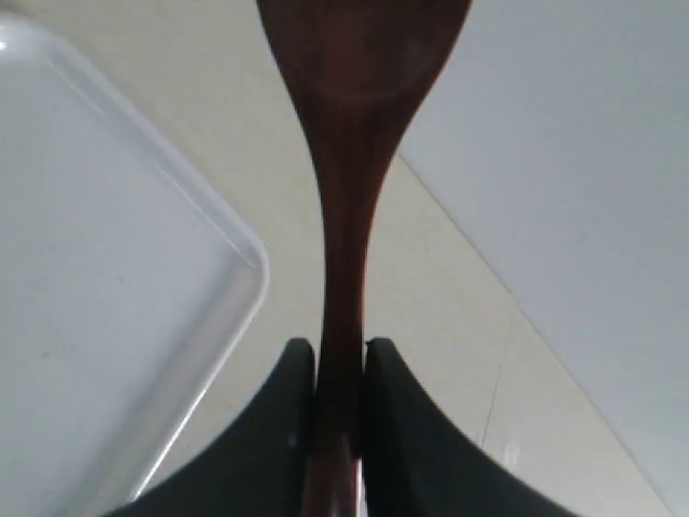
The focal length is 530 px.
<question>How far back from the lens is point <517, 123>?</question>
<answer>37.8cm</answer>
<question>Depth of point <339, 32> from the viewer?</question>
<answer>9.8cm</answer>
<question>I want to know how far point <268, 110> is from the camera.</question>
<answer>36.2cm</answer>
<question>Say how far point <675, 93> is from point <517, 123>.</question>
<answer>9.7cm</answer>
